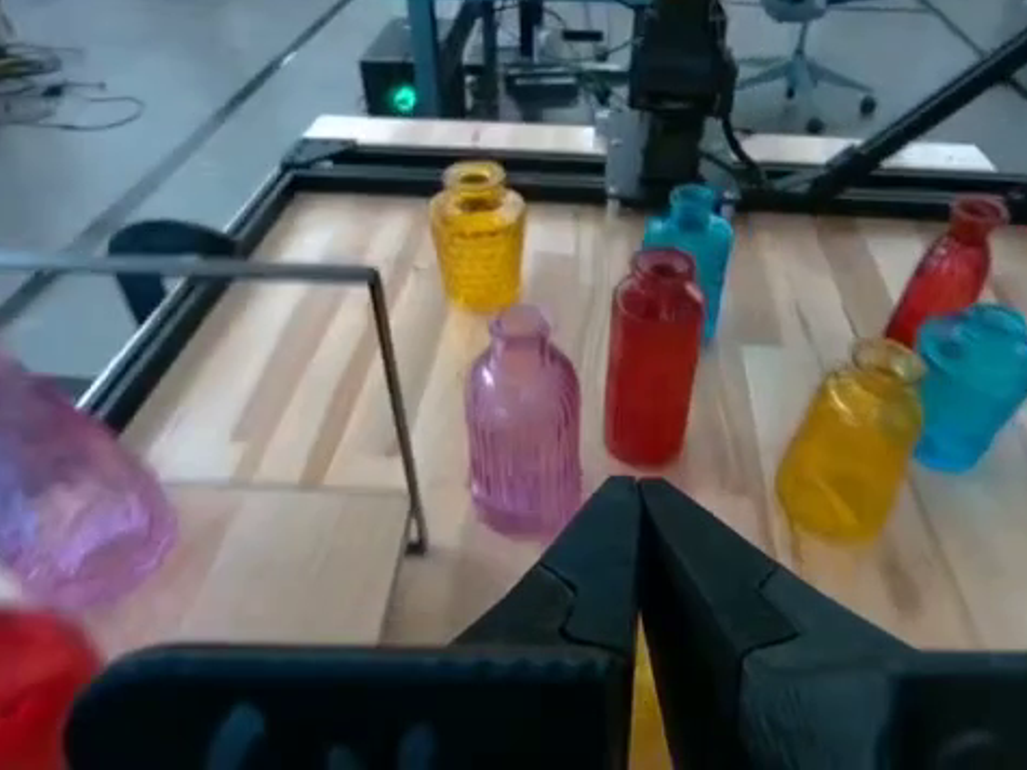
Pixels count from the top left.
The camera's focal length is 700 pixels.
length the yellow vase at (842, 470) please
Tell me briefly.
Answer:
It's 11.6 centimetres long.
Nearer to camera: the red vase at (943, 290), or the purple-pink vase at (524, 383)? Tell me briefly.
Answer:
Going with the purple-pink vase.
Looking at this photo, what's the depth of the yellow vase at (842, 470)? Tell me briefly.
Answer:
I'd estimate 36.8 centimetres.
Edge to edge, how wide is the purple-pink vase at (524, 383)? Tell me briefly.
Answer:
Maybe 5.6 centimetres.
